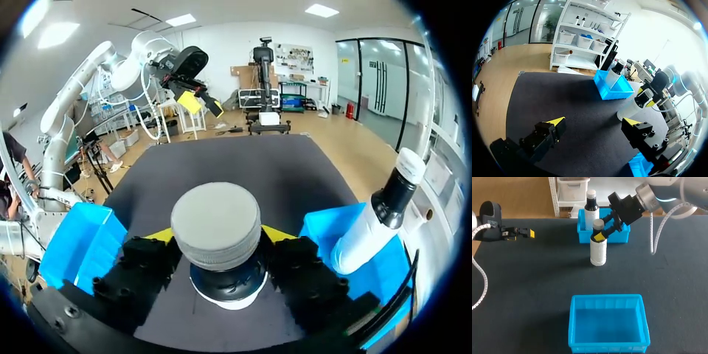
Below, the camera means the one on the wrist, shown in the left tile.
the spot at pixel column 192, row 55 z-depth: 247 mm.
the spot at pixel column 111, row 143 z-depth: 3005 mm.
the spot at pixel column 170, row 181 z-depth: 406 mm.
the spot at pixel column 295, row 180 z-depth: 361 mm.
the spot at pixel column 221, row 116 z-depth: 3346 mm.
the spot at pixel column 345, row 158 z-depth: 1709 mm.
